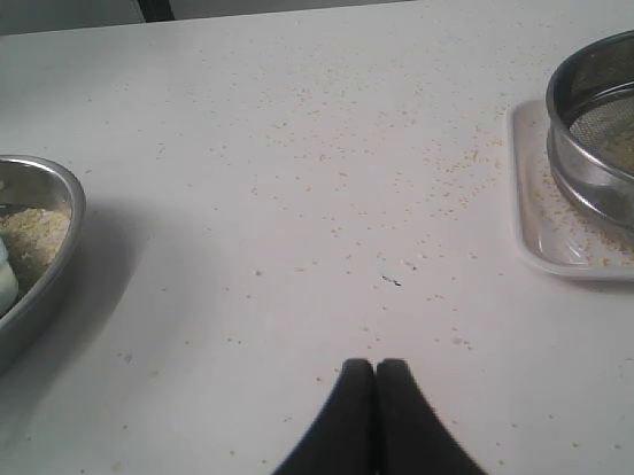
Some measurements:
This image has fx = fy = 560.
> Left or right of the claw is the shallow metal bowl at pixel [35, 183]?
left
> Project the fingertip-to-shallow metal bowl at pixel [35, 183] vector onto the approach axis: how long is it, in cm?
28.4
